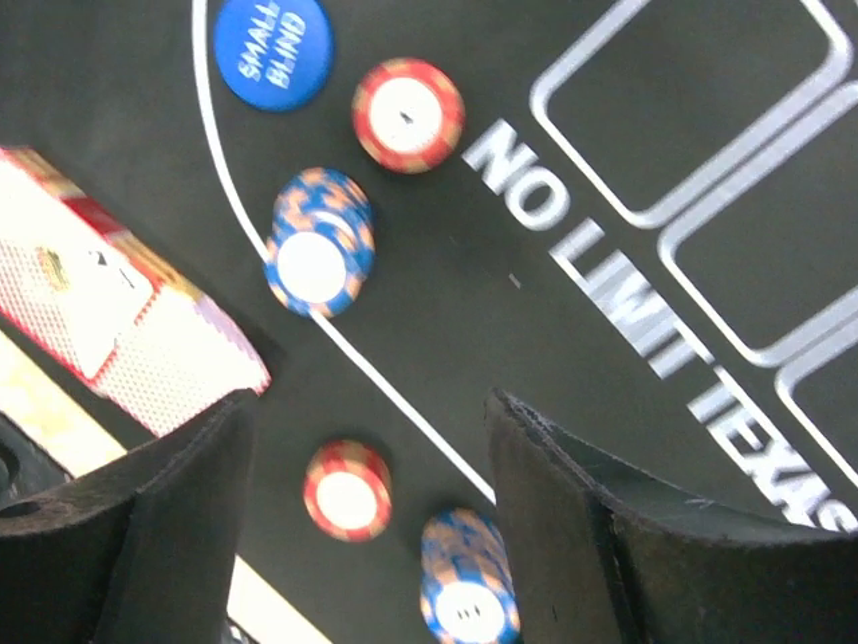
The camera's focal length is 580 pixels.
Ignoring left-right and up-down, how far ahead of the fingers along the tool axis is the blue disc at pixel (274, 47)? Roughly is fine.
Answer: 159 mm
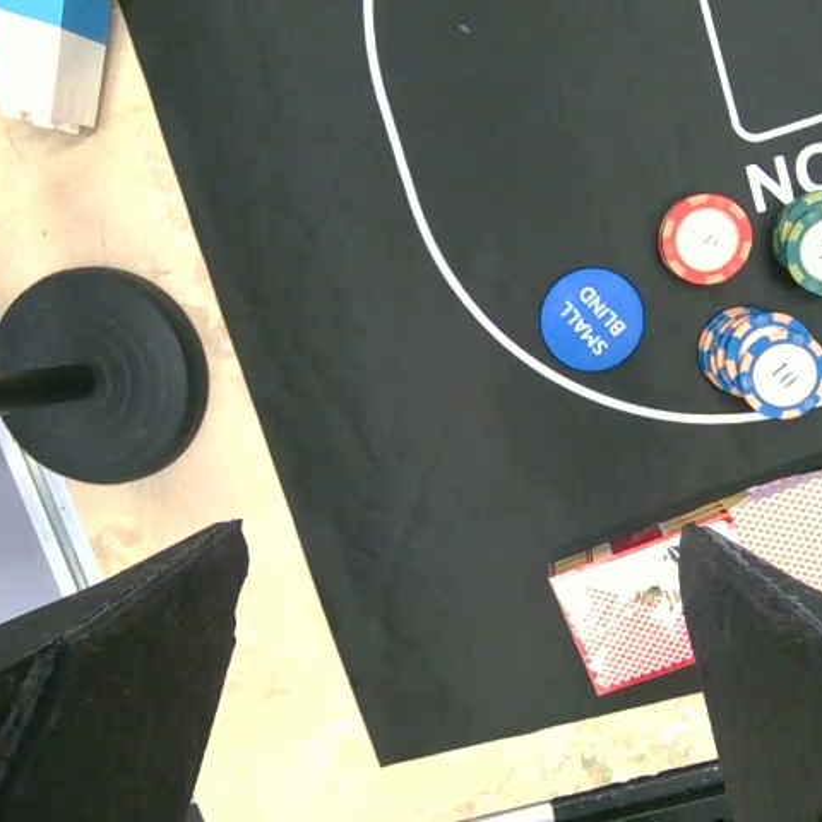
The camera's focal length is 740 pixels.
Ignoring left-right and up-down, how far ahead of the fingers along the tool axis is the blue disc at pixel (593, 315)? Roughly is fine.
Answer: 188 mm
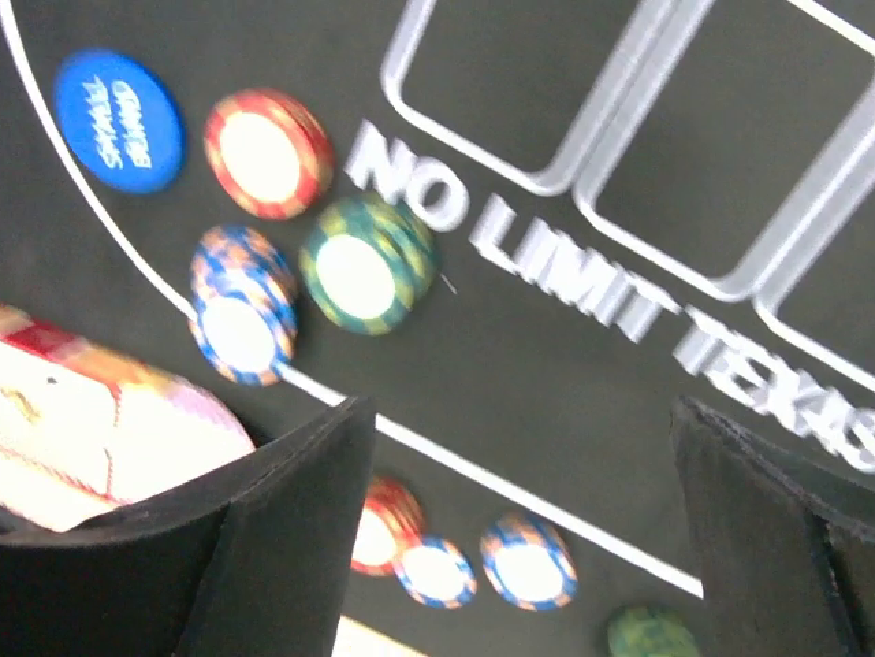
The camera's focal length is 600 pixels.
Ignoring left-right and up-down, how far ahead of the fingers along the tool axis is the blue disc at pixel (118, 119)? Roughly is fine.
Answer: 127 mm
